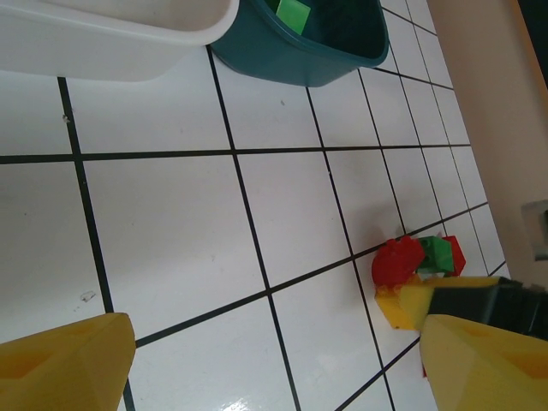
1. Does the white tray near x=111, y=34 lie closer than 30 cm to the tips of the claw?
yes
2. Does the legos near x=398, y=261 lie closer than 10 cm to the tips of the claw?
no
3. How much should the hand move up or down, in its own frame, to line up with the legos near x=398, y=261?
10.8 cm down
